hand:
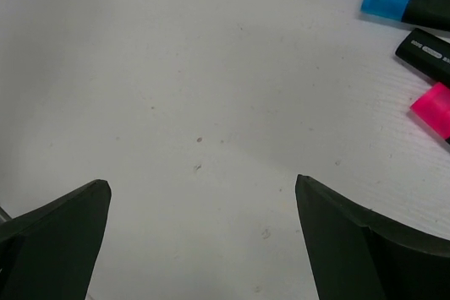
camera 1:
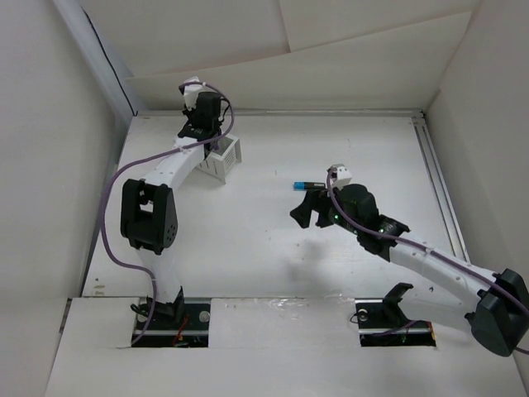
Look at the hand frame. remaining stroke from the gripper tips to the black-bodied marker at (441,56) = 11.3cm
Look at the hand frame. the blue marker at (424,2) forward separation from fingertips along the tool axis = 14.8cm
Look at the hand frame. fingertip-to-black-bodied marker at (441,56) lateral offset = right by 16.5cm
